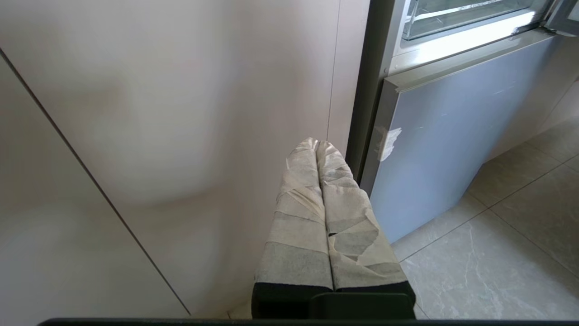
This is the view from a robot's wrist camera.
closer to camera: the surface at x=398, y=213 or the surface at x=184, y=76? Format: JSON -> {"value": "surface at x=184, y=76"}
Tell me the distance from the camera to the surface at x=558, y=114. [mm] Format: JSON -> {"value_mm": 1538}
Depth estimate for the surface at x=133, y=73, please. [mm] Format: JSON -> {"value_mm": 347}
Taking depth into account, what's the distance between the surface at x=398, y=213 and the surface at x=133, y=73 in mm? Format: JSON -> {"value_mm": 875}
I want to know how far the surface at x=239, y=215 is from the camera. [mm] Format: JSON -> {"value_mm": 646}
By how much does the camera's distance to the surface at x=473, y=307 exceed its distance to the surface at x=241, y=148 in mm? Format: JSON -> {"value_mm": 499}
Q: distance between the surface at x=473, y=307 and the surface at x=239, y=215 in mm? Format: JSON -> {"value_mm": 935}
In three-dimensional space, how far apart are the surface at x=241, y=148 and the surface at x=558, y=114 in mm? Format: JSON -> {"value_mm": 1830}
